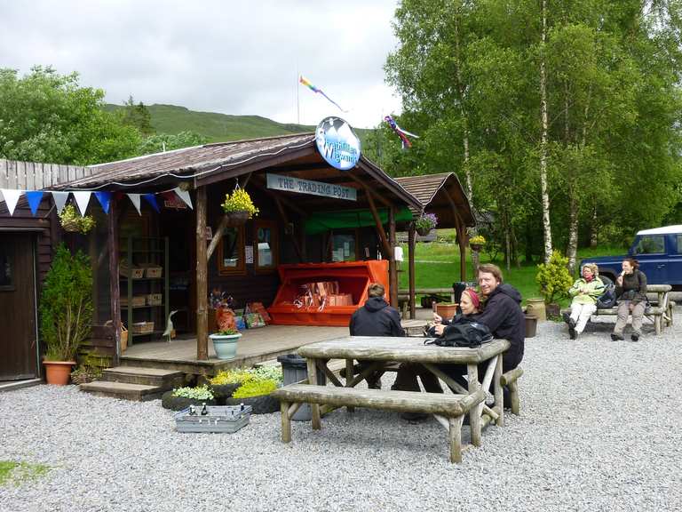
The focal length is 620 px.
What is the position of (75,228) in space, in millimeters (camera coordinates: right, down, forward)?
(-3487, -355, 8086)

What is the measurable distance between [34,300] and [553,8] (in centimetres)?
1630

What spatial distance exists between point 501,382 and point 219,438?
2.61 meters

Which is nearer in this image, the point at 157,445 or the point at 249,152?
the point at 157,445

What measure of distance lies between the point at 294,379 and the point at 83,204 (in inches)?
135

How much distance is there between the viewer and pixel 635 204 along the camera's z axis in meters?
22.9

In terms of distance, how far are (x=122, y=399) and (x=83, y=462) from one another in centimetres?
235

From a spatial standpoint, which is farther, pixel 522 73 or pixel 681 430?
pixel 522 73

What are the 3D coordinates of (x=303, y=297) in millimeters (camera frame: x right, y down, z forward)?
(-708, 775, 11570)

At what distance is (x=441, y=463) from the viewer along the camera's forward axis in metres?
4.66

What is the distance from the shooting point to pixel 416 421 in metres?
5.84

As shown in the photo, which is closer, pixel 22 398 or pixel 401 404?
pixel 401 404

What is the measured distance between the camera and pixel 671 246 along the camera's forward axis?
15297mm

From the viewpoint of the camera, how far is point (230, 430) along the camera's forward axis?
5.77 meters

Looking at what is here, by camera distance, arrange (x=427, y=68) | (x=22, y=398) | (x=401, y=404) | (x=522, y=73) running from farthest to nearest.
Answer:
1. (x=427, y=68)
2. (x=522, y=73)
3. (x=22, y=398)
4. (x=401, y=404)

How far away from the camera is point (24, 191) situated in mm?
7477

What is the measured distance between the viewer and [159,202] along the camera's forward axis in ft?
31.6

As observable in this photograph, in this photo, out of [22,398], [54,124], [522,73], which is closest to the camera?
[22,398]

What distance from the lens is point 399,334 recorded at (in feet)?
21.1

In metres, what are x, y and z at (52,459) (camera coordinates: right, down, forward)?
(-2.39, 1.69, 5.12)

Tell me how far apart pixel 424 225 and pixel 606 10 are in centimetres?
1115

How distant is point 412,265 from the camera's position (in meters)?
12.9

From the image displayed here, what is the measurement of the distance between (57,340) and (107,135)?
3041cm
